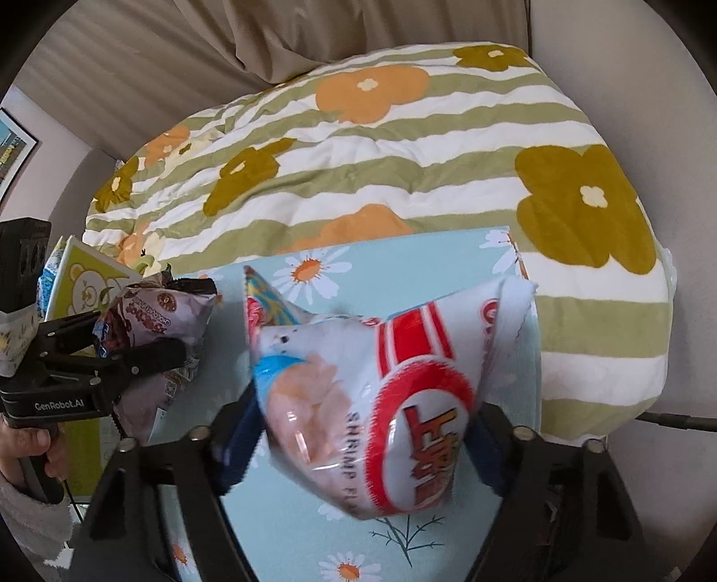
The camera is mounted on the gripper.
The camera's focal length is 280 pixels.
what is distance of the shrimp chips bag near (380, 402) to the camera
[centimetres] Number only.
7.0
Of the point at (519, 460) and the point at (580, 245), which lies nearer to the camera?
point at (519, 460)
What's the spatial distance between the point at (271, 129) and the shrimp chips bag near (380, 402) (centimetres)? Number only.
76.2
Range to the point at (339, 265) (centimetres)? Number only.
19.0
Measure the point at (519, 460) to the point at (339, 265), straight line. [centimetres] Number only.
16.1
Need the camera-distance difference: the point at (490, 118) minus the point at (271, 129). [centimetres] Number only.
-20.4
